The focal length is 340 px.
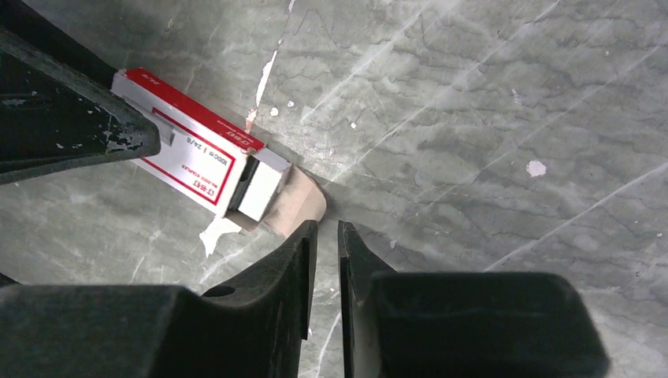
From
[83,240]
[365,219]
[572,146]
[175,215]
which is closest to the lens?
[572,146]

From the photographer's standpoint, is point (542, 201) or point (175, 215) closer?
point (542, 201)

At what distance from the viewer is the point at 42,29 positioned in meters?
0.128

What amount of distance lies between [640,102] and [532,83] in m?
0.037

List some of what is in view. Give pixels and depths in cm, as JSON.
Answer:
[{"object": "white inner tray", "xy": [263, 185], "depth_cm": 15.6}]

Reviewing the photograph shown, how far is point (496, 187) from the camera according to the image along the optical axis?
14.2cm

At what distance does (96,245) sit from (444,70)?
21.7 cm

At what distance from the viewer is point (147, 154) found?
0.135 metres

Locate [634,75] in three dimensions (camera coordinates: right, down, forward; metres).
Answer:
(0.103, -0.039, 0.119)

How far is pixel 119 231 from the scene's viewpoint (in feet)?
0.646

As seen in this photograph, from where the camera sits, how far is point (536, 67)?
124mm

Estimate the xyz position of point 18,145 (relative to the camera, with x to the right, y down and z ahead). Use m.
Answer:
(-0.105, -0.014, 0.110)

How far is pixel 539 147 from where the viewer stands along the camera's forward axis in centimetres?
13.3

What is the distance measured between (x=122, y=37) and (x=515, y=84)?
171mm

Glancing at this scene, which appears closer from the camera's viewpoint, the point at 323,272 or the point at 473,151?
the point at 473,151

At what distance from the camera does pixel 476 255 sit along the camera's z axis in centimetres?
15.5

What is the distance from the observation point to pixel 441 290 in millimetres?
34

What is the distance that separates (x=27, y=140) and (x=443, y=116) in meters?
0.147
